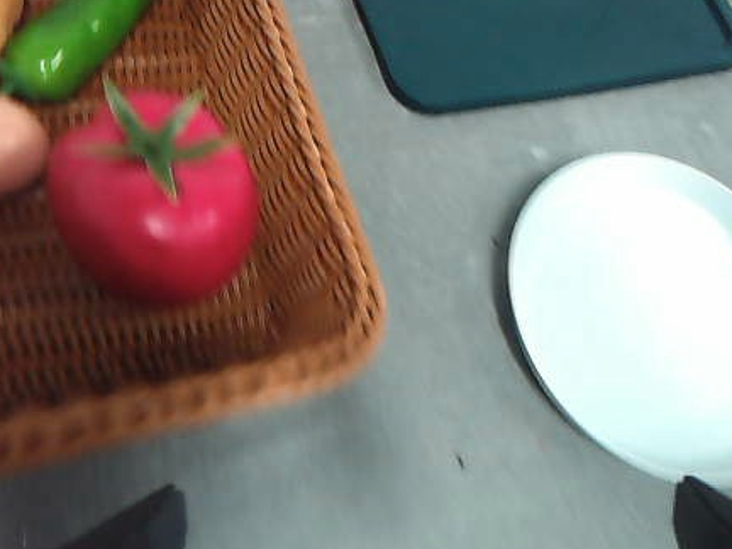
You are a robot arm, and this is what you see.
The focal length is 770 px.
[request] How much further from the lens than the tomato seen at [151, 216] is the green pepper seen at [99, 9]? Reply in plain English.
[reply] Estimated 0.08 m.
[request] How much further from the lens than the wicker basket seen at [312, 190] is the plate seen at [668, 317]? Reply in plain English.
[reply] Estimated 0.08 m.
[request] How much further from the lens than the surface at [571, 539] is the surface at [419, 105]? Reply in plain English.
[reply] Estimated 0.09 m.
